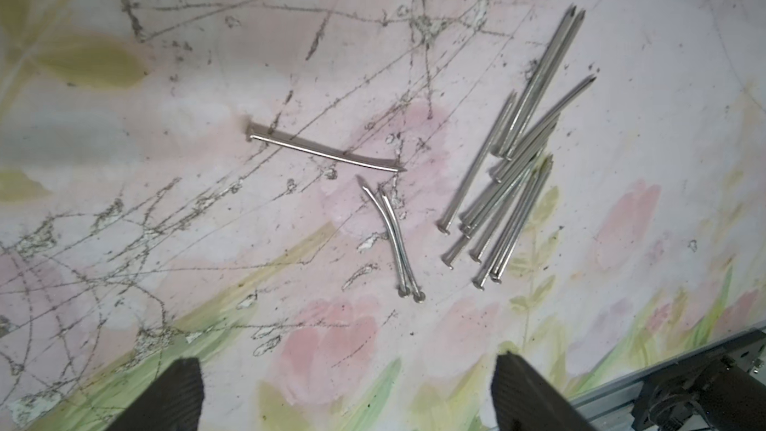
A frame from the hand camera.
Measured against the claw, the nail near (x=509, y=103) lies right.
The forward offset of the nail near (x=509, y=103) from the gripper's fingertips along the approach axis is 11.5 cm.
